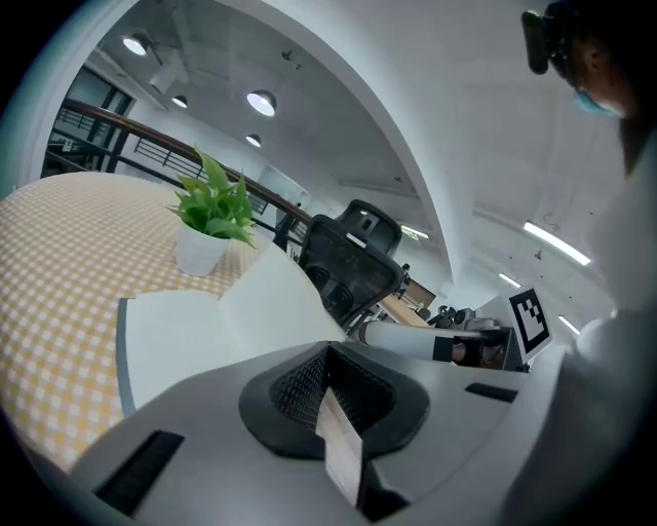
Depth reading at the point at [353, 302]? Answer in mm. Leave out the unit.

762

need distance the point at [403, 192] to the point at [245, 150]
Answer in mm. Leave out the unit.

5009

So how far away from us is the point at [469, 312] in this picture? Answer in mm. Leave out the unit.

136

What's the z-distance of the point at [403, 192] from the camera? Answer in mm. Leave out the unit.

3530

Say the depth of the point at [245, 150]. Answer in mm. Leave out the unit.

4042

